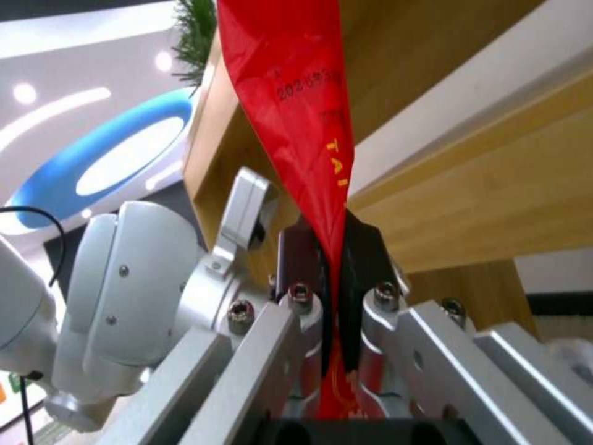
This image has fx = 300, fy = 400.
What's the camera's distance to the surface at [174, 248], in inches? Return JSON.
Answer: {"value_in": 9.0}
What's the camera's distance to the surface at [110, 243], in inches? Return JSON.
Answer: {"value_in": 8.5}
which one closer to camera, the surface at [398, 247] or the surface at [176, 251]? Return JSON.
Answer: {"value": "surface at [176, 251]"}
distance from camera to the surface at [223, 125], in inches? Return JSON.
Answer: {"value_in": 22.0}
